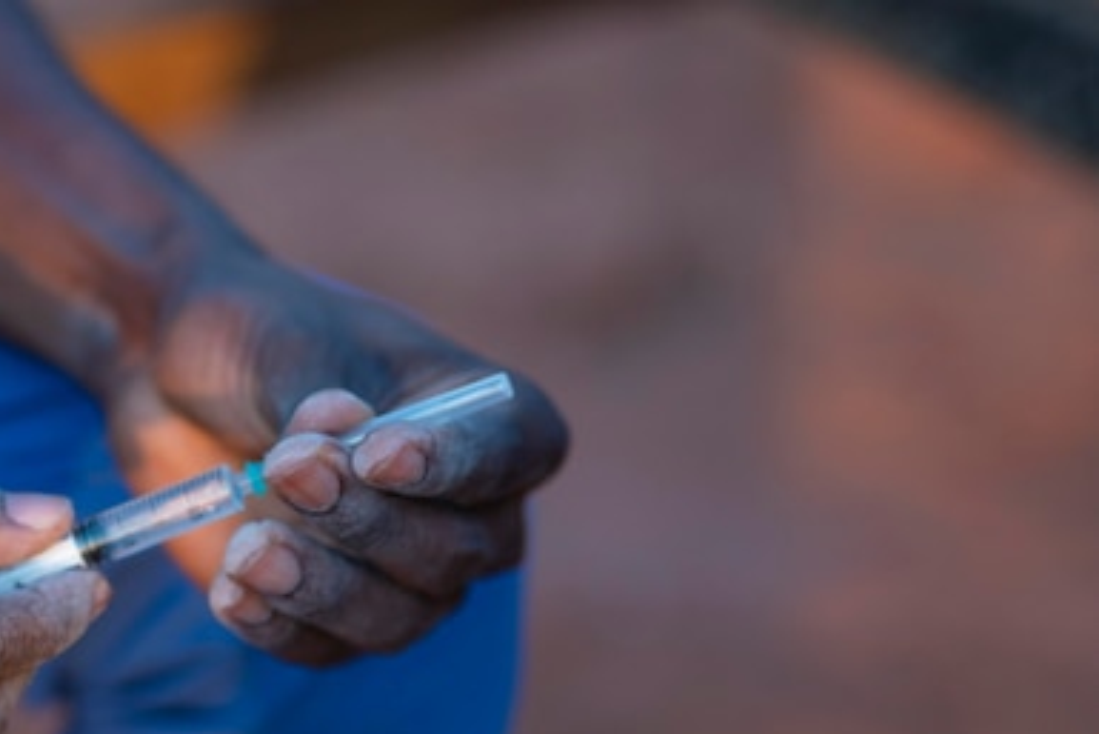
How far away does the syringe barrel near (164, 515) sit from the point where this was shot in centimeters? Tell me briefly. Answer: Maybe 72.5 cm.
Please compute the straight-line distance between the syringe barrel near (164, 515) and the spot at pixel (75, 269). I need it in centimeters. Tell me briefly. Answer: Estimated: 12.1 cm.
What depth does the camera see the spot at pixel (101, 709) at in centimeters? Tell me briefly. Answer: Around 80.9 cm.
How far is the spot at pixel (212, 284) to the spot at pixel (89, 692) in centimeters? Tell me briefly. Answer: Looks like 10.3 cm.
Looking at this photo, what's the depth of the spot at pixel (75, 269) in centimeters? Answer in a sentence. Answer: Its depth is about 82.6 cm.
